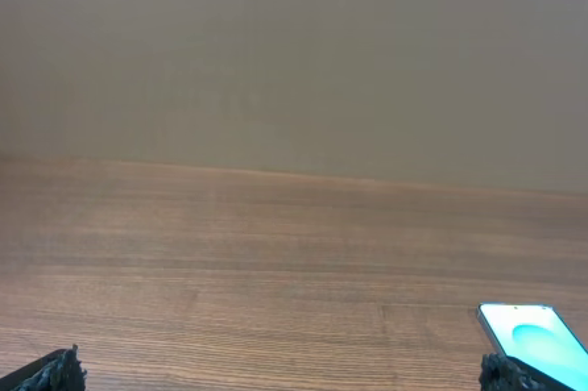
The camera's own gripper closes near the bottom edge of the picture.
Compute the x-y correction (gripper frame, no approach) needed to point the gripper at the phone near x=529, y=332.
0.20 m to the right, 0.16 m down.

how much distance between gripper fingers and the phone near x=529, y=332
Roughly 0.33 m.

